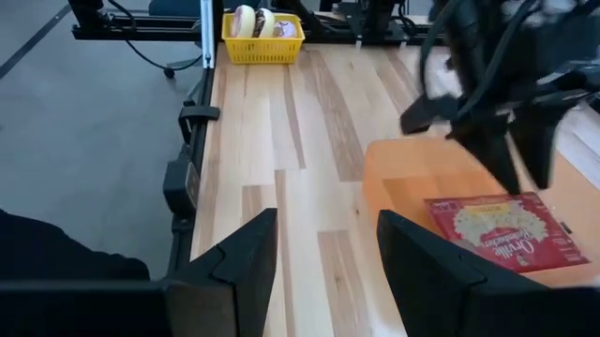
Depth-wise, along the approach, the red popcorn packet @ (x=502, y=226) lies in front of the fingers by 22.5 centimeters.
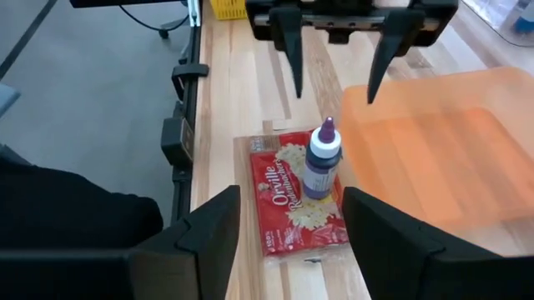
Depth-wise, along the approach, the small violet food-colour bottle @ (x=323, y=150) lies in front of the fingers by 12.8 centimeters.
